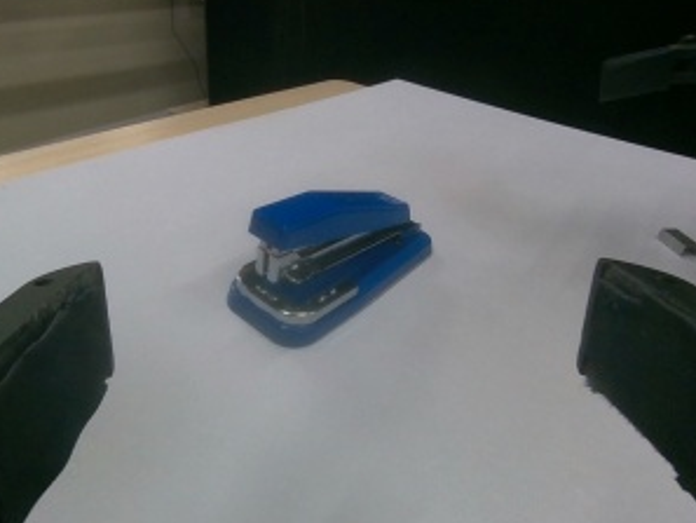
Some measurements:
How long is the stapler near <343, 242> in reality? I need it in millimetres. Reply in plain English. Measured along its longest side, the stapler near <343, 242> is about 109 mm.
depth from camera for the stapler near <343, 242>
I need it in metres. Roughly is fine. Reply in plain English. From where the picture was taken, the stapler near <343, 242> is about 0.28 m away.
